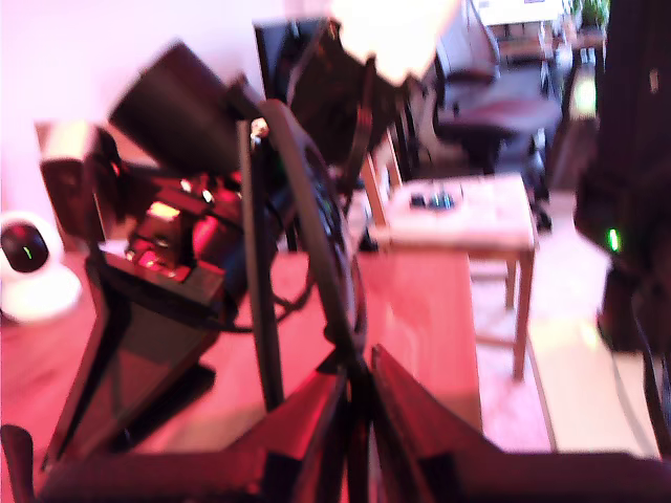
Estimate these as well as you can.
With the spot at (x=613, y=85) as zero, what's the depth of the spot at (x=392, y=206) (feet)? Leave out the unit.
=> 4.0
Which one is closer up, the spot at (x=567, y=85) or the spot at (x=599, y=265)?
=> spot at (x=599, y=265)
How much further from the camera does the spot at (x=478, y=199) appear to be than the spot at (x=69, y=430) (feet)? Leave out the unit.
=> 4.4
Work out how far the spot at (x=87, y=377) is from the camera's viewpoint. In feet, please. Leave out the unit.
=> 0.6
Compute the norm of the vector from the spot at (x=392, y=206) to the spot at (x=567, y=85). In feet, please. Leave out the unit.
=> 6.7
